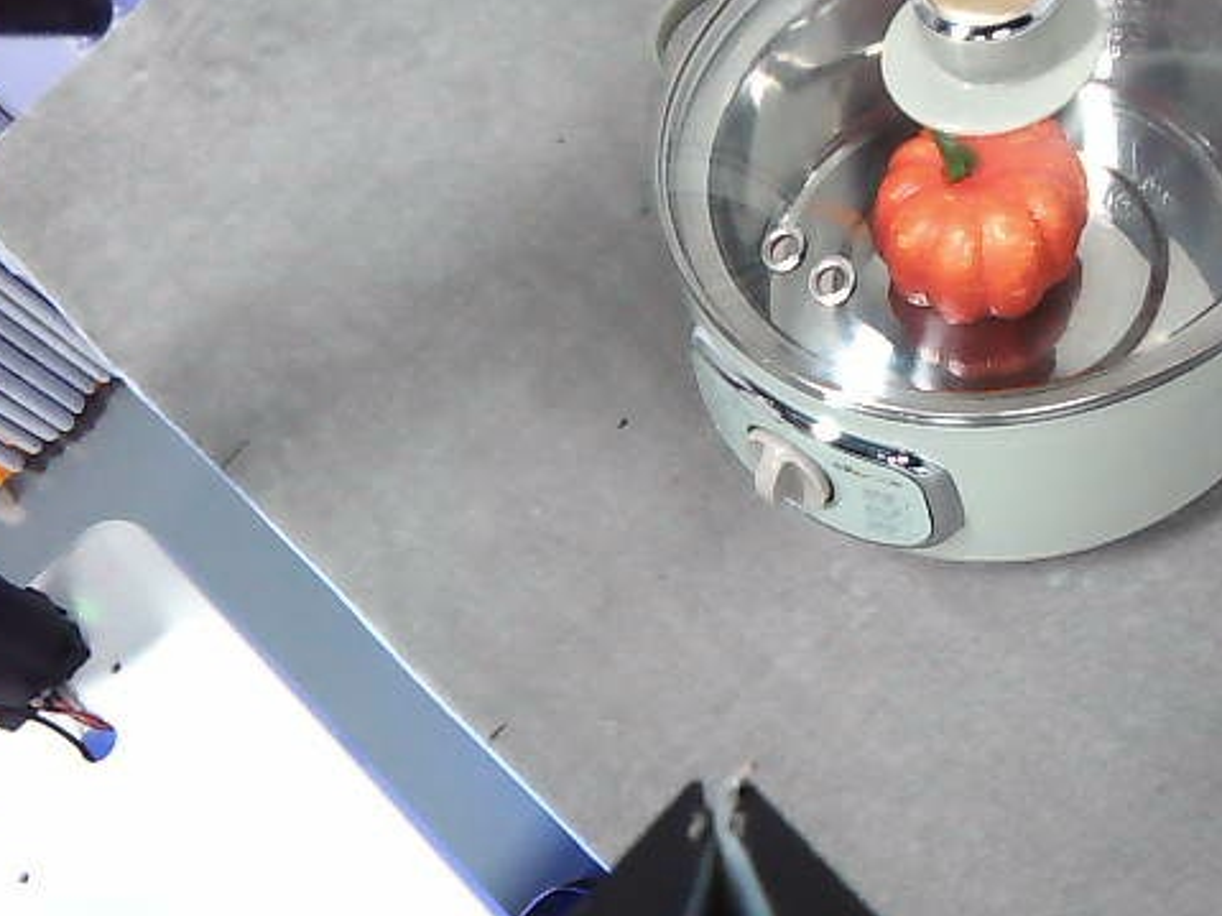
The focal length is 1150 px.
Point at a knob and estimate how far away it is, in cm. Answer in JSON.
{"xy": [787, 475], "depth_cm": 41.8}
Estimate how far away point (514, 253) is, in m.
0.61
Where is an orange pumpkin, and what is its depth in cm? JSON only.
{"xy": [980, 215], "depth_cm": 42.0}
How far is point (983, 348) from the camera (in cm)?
47.0
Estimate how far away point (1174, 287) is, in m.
0.47
